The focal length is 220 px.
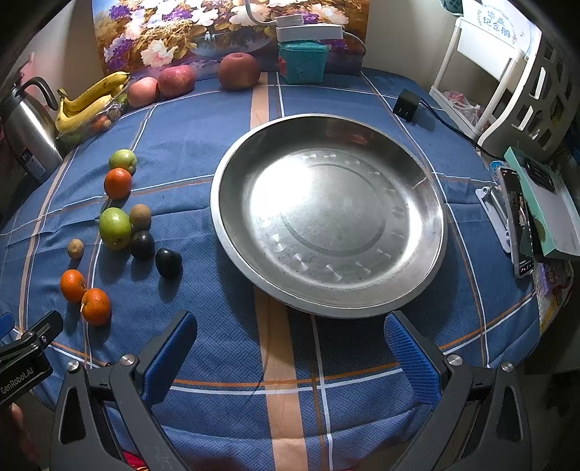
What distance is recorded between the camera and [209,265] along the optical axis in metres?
0.190

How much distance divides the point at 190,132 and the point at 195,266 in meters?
0.199

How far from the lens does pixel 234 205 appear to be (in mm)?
200

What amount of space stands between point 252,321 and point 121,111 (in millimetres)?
481

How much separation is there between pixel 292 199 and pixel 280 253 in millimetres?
61

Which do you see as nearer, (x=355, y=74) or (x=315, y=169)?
(x=315, y=169)

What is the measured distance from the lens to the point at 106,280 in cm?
17.8

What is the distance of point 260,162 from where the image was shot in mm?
232

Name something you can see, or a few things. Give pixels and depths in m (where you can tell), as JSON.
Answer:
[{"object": "empty steel plate", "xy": [427, 188], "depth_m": 0.206}, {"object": "phone", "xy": [516, 221]}, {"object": "teal box", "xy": [301, 61], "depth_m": 0.285}]

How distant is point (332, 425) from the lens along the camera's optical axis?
13.5cm

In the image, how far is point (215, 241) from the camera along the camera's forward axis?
7.85 inches

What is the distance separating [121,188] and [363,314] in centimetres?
28.6

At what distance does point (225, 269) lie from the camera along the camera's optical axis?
190 millimetres

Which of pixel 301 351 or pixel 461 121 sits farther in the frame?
pixel 461 121

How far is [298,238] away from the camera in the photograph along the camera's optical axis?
0.672 ft

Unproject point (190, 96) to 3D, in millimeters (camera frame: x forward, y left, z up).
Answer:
(309, 181, 280)

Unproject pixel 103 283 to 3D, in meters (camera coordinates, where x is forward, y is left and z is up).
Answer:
(0.176, 0.201, -0.038)
